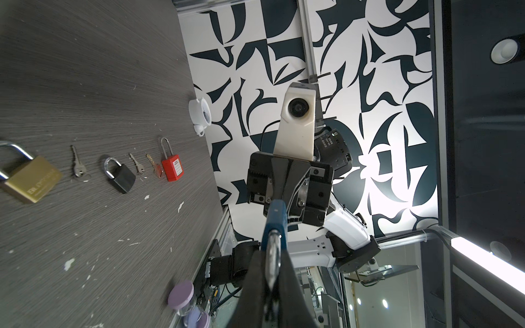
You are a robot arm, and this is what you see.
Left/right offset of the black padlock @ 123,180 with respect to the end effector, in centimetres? left 20.8cm
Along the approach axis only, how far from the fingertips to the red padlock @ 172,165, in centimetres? 27.9cm
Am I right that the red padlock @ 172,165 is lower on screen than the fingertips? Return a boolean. false
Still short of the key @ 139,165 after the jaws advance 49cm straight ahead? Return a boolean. false
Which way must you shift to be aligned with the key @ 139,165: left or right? left
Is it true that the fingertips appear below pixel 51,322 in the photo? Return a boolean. false
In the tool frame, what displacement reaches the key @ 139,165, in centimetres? left 22.0cm, down 6.7cm, forward 21.8cm
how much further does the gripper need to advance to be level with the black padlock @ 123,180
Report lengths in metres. 0.163m
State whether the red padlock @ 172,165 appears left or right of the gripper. left
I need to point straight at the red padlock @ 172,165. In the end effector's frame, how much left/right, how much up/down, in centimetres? left 20.0cm, down 10.1cm
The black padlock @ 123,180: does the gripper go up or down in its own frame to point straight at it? down
